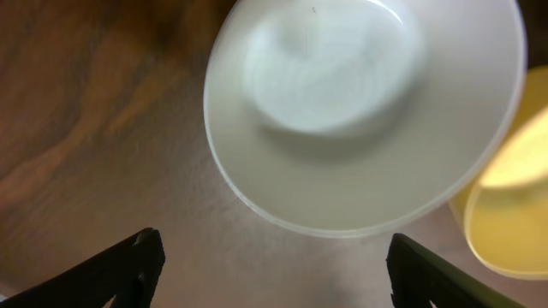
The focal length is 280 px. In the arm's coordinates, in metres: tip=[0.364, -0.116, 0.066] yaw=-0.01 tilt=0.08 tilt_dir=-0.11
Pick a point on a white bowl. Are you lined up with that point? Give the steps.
White bowl: pixel (343, 168)
Spot straight below the gripper: (264, 184)
Gap right in the picture ≈ 0.045 m
Gap up in the picture ≈ -0.002 m
Picture right, in the arm's axes = (cos(yaw), sin(yaw)) = (cos(-0.01), sin(-0.01)) = (1.000, -0.010)
Picture up, in the arm's axes = (-sin(yaw), cos(yaw)) = (0.010, 1.000)
Move = gap right × picture right + gap up × picture up = 0.045 × (1.000, -0.010) + (-0.002) × (0.010, 1.000) = (0.045, -0.002) m
Target = tip + move = (0.364, -0.116) + (0.045, -0.002) = (0.409, -0.118) m
Length of the move = √(0.045² + (-0.002)²) = 0.045 m
Lined up (within 0.02 m)? 0.045 ≥ 0.02, so no
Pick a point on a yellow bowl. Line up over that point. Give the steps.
Yellow bowl: pixel (499, 206)
Spot straight below the gripper: (264, 184)
Gap right in the picture ≈ 0.157 m
Gap up in the picture ≈ -0.037 m
Picture right, in the arm's axes = (cos(yaw), sin(yaw)) = (cos(-0.01), sin(-0.01)) = (1.000, -0.010)
Picture up, in the arm's axes = (-sin(yaw), cos(yaw)) = (0.010, 1.000)
Move = gap right × picture right + gap up × picture up = 0.157 × (1.000, -0.010) + (-0.037) × (0.010, 1.000) = (0.157, -0.039) m
Target = tip + move = (0.364, -0.116) + (0.157, -0.039) = (0.521, -0.155) m
Length of the move = √(0.157² + (-0.039)²) = 0.162 m
Lined up already (within 0.02 m)? 0.162 ≥ 0.02, so no
